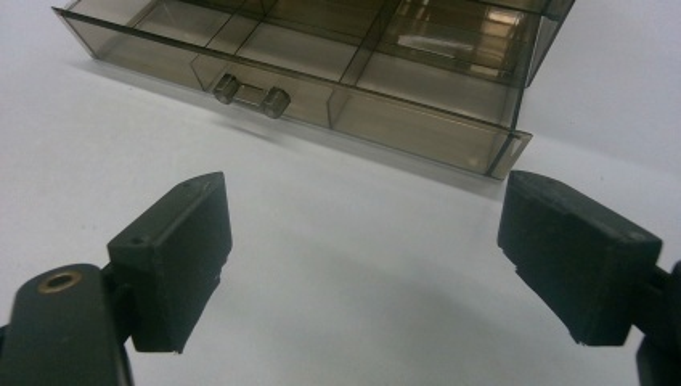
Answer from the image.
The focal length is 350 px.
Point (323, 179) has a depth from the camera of 5.9 inches.
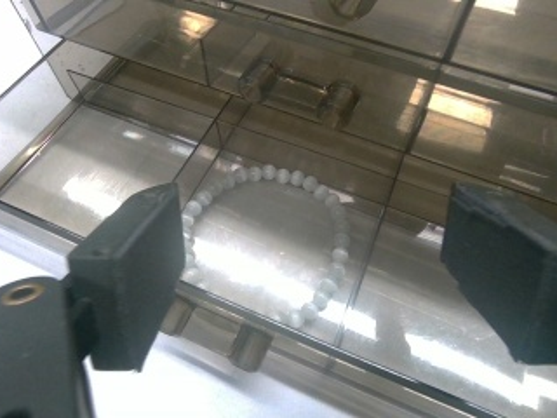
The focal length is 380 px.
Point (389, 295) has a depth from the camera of 5.1 inches.
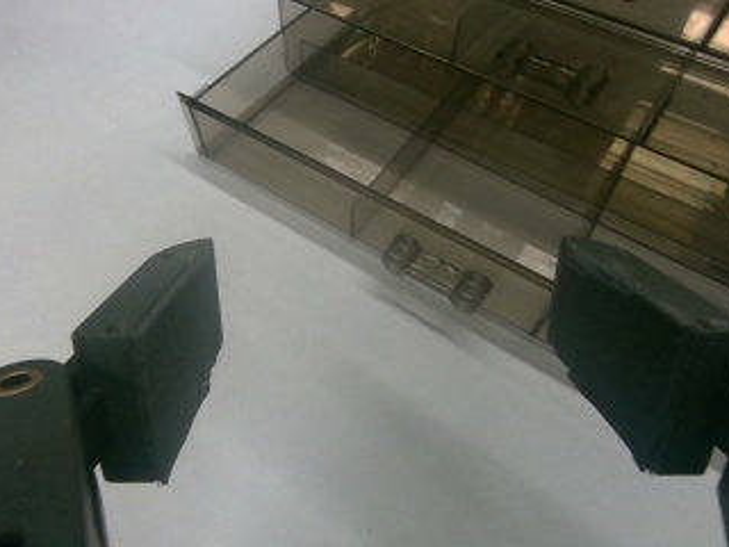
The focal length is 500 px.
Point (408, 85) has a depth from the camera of 7.9 inches.
